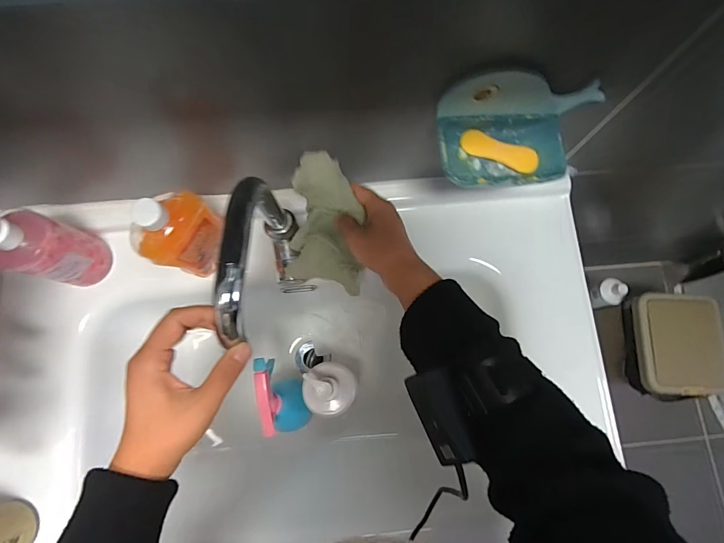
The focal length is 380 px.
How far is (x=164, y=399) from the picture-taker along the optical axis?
0.270 m

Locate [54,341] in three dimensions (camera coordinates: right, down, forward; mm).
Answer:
(-414, 95, 509)

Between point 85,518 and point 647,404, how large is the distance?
1.744m

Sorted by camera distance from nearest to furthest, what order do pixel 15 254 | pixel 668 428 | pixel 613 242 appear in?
1. pixel 15 254
2. pixel 668 428
3. pixel 613 242

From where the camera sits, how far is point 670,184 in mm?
1228

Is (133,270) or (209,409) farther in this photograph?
(133,270)

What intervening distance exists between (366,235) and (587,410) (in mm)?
385

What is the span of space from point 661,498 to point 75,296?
2.125ft

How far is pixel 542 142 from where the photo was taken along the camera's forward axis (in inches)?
15.25

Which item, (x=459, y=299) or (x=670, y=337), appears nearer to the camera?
(x=459, y=299)

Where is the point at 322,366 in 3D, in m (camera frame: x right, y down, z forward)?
(-0.053, 0.128, 0.505)

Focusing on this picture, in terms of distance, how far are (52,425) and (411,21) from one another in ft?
2.258

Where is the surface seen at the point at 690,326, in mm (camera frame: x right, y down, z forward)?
(920, 155, 1049)

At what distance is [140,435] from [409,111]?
45.8 cm

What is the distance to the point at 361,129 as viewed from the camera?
1.717ft

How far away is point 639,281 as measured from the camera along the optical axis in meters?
1.509

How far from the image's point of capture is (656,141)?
1.884 ft

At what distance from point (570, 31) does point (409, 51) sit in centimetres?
17.9

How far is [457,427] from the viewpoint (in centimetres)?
27.5

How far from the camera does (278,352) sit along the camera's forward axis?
0.661 meters

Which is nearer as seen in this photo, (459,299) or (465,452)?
(465,452)

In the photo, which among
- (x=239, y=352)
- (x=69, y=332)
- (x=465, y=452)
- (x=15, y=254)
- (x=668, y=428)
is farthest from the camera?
(x=668, y=428)

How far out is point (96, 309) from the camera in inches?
20.61
